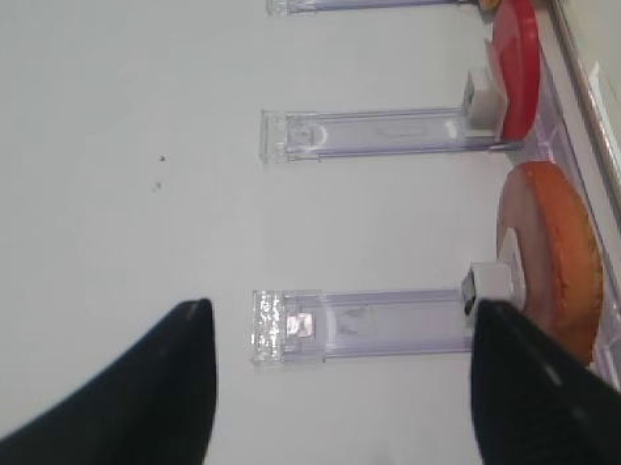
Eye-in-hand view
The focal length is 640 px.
Query: depth check: the surface at x=603, y=411 beyond the surface at x=336, y=122? Return a boolean.
Result: False
Query: How far away does the surface at x=127, y=241 sit from the point where this was shot (centimeters)?
Result: 38
Query: How far is the surface at x=339, y=280 from me, looking through this camera (centimeters)?
Result: 35
Query: how far away is the surface at x=135, y=223 from the camera in this shot
(Unit: centimeters)
Result: 38
Query: Measure the surface at x=339, y=280 to the surface at x=362, y=191, straight line. (Unit: centimeters)
Result: 6
Query: Camera-to-surface at x=362, y=191 range (centimeters)?
Result: 38
Query: depth from camera for the surface at x=282, y=100
(Unit: centimeters)
Result: 42
